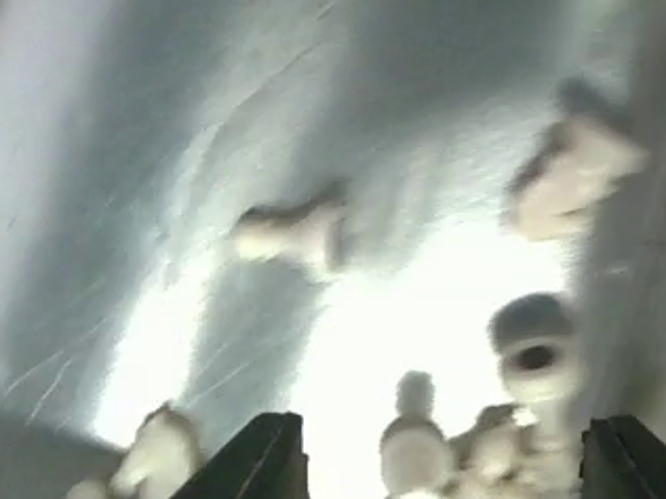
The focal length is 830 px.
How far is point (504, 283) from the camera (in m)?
0.192
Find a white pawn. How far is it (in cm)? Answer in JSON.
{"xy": [163, 457], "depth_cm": 18.0}
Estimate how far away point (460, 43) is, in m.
0.188
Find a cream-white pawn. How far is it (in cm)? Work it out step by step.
Position in the image: (304, 236)
Edges: (232, 240), (340, 240)
Size in pixels = 340 − 232 = 108 px
True size ≈ 2.4 cm
Distance from the camera = focal length × true size / size in pixels = 830 × 2.4 / 108 = 18.4 cm
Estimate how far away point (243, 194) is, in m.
0.187
